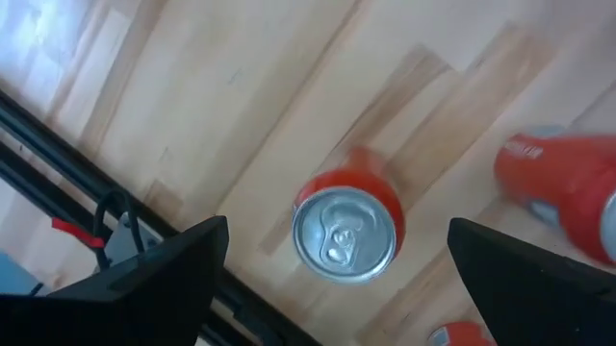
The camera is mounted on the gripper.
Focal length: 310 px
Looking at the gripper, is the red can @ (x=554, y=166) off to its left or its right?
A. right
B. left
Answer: A
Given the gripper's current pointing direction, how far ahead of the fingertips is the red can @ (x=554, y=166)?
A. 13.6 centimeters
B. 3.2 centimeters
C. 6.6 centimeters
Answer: C
